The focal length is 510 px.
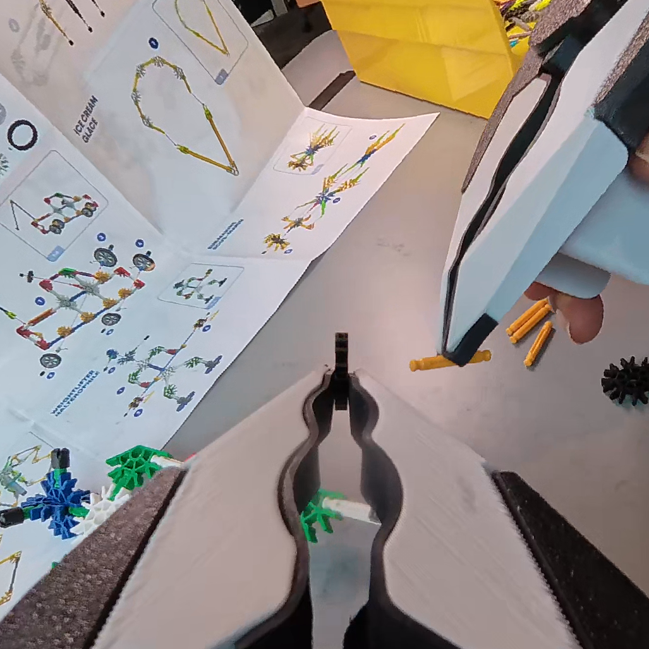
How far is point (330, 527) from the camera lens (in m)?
0.19

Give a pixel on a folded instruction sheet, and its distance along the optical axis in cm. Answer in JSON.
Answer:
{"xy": [5, 215], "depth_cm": 39.8}

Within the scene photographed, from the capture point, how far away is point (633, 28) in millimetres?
138

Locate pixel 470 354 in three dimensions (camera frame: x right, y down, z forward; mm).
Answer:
(42, 10, 145)

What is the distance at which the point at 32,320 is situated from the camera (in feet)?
1.41

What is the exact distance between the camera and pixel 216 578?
0.229ft

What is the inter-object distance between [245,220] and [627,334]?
339mm

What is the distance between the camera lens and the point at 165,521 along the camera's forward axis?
8.1 centimetres

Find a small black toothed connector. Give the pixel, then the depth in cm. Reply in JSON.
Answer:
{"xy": [341, 356], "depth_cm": 14.5}

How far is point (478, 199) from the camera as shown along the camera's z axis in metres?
0.17

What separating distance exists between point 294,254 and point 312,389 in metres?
0.28

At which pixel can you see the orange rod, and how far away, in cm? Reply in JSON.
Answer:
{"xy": [431, 362], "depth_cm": 14.9}

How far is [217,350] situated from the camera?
13.70 inches

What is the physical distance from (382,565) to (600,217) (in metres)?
0.12

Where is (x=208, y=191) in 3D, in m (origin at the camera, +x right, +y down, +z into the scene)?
(-0.099, -0.108, 0.486)

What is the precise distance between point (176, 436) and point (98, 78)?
28.0cm

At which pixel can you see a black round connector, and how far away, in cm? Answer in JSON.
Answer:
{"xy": [634, 380], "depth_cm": 19.8}

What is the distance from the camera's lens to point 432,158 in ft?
1.35
